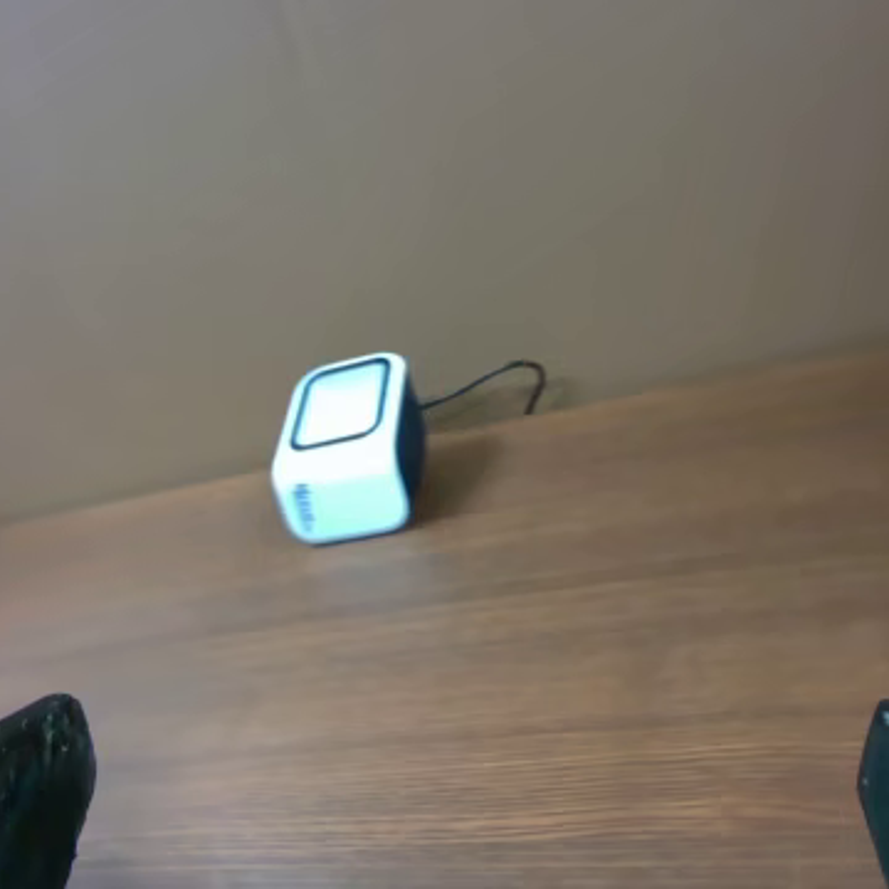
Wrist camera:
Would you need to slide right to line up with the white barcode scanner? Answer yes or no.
No.
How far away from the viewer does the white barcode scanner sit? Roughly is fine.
21 inches.
